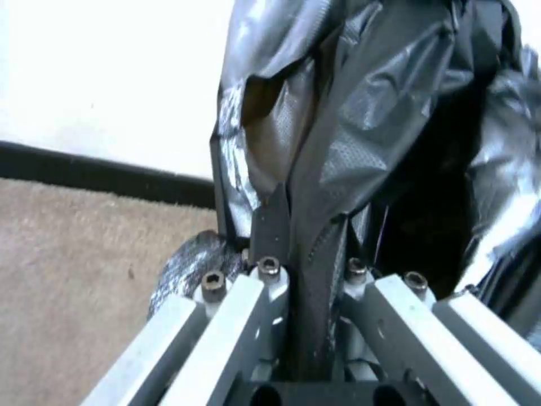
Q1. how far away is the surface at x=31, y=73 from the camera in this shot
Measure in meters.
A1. 0.393 m

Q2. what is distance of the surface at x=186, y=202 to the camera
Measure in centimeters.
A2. 56.6 cm

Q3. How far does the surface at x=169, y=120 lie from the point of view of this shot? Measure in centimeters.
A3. 47.6 cm

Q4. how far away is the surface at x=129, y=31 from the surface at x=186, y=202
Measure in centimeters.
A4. 25.4 cm

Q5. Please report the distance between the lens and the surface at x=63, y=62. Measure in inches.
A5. 15.5 in

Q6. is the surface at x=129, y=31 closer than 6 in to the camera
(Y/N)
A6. N

